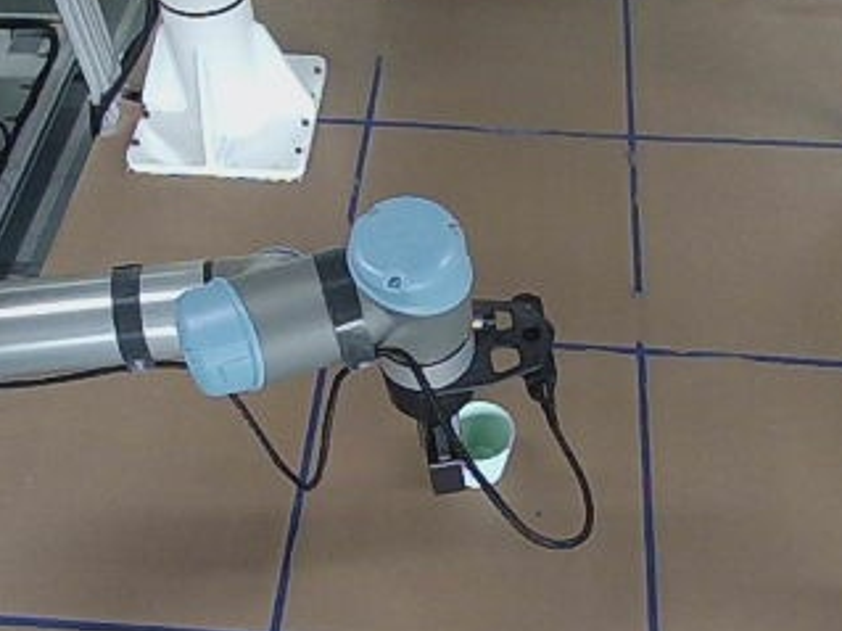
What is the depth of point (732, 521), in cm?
110.1
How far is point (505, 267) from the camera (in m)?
1.317
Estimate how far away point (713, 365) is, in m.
1.228
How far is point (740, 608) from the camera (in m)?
1.042
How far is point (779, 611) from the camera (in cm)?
104.2
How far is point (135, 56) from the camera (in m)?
1.400
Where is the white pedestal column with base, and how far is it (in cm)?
(225, 99), 138.3 cm
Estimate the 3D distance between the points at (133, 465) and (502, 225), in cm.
58.5
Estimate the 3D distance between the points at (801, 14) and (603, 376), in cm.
83.7
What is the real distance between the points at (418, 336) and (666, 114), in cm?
98.8
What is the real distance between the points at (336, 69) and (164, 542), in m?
0.829
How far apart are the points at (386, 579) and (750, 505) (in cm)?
42.2
